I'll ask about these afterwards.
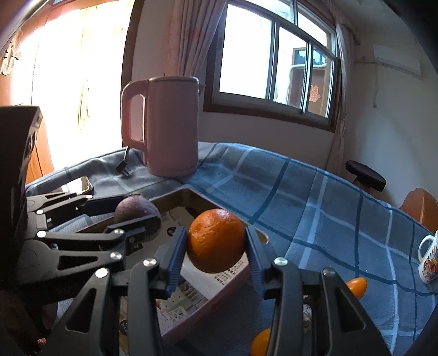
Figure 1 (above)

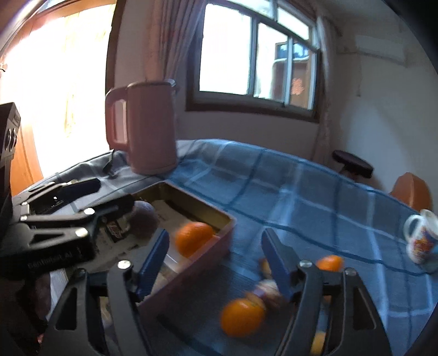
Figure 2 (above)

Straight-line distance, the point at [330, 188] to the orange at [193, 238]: 32 cm.
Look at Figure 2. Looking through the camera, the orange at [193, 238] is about 18 cm away.
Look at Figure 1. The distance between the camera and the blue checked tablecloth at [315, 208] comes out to 28 cm.
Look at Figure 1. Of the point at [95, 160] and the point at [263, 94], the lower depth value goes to the point at [95, 160].
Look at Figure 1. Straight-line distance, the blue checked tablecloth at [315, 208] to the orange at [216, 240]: 27 cm.
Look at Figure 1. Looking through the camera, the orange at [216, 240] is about 10 cm away.
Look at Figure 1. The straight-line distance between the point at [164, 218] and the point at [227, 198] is 13 cm.
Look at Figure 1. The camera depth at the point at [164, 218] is 24 cm.
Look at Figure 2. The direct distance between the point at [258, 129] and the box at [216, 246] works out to 147 cm.
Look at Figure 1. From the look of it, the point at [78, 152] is 118 cm from the camera.
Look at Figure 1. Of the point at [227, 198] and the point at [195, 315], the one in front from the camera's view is the point at [195, 315].
